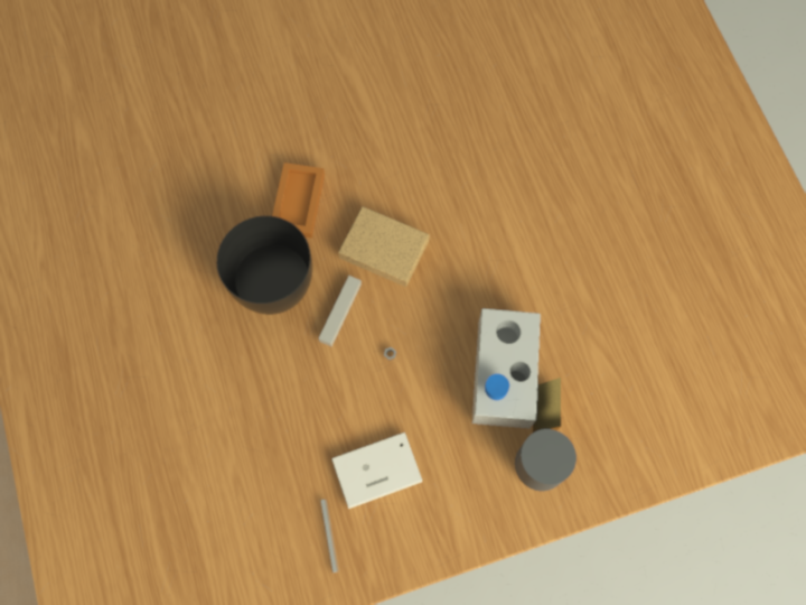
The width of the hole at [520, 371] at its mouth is 2.3 cm.
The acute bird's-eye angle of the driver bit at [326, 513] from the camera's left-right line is 78 degrees.
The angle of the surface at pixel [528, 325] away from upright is 90 degrees.
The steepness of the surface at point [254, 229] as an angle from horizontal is 86 degrees.
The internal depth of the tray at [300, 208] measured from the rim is 0.8 cm.
